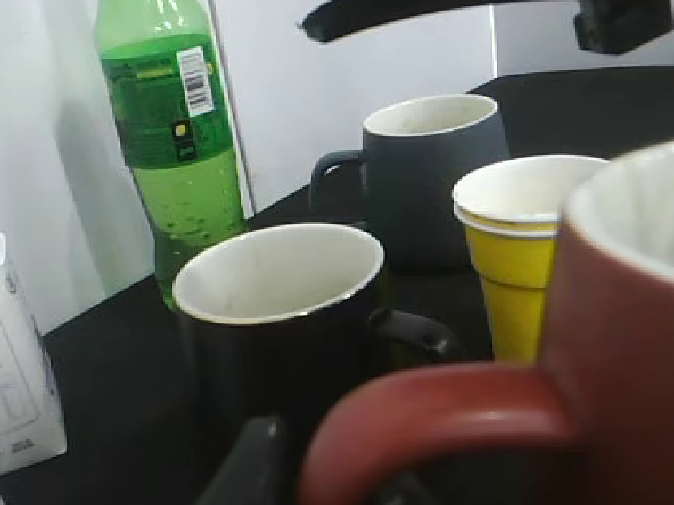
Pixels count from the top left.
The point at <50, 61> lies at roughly 44.6 cm from the camera.
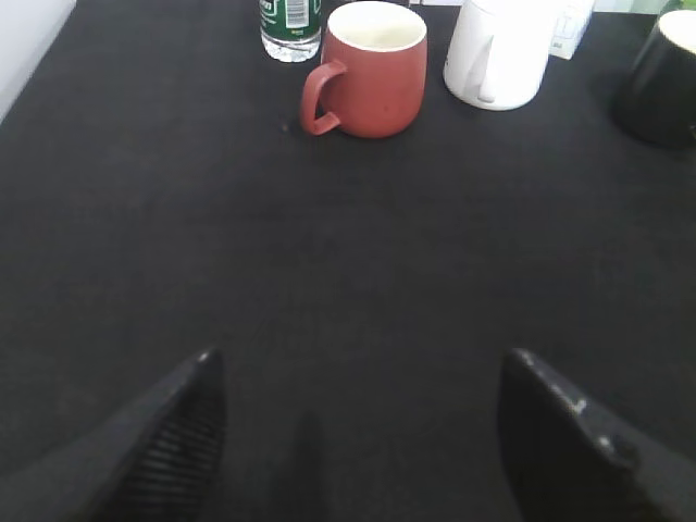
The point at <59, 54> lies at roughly 51.5 cm from the camera.
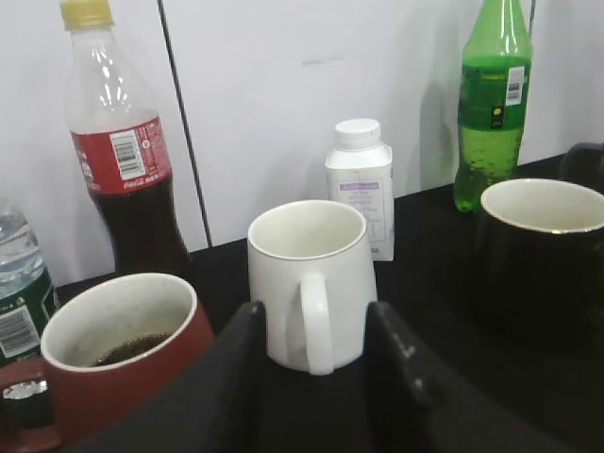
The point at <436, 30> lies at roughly 48.4 cm from the camera.
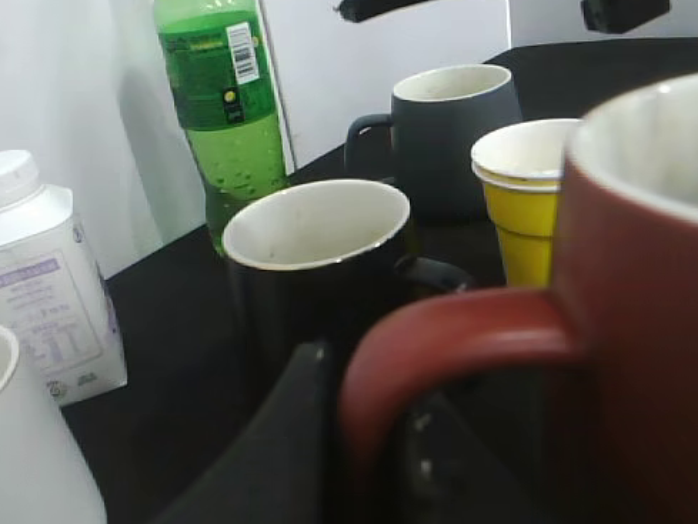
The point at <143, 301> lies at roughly 42.7 cm from the camera.
